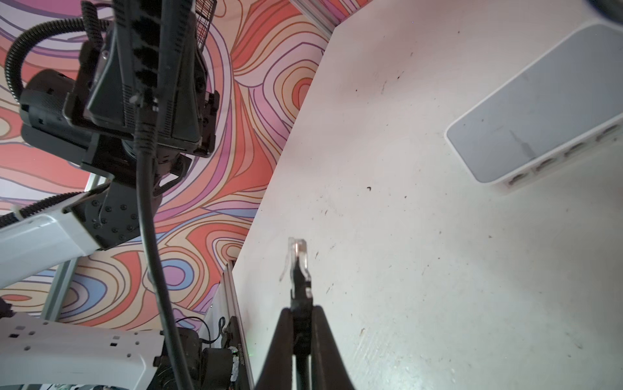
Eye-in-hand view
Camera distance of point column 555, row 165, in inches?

5.9 inches

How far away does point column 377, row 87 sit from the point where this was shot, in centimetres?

34.8 centimetres

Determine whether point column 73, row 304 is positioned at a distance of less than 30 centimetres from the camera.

no

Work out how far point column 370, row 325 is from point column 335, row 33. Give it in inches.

24.8 inches

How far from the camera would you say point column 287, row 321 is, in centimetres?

8.3 centimetres

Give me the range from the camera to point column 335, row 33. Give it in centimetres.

57.5 centimetres

